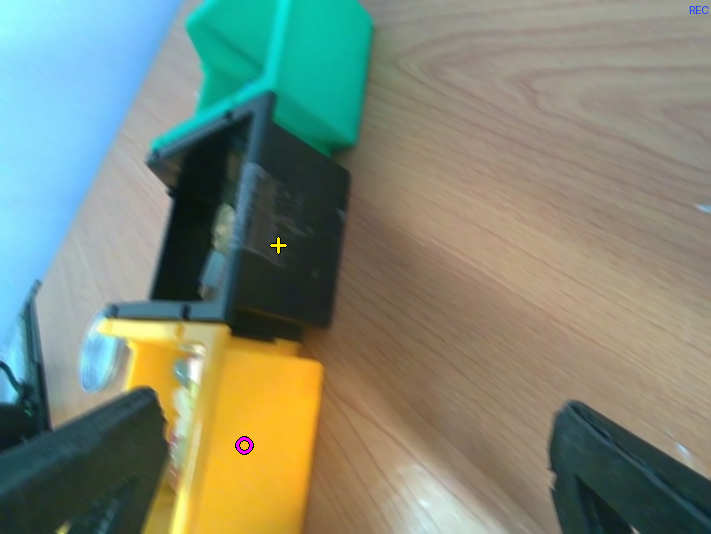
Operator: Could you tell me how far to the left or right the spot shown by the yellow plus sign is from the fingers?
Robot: Left 1.7 in
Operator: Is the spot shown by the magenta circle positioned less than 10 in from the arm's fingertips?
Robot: Yes
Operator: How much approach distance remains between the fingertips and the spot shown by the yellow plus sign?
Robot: 5.4 in
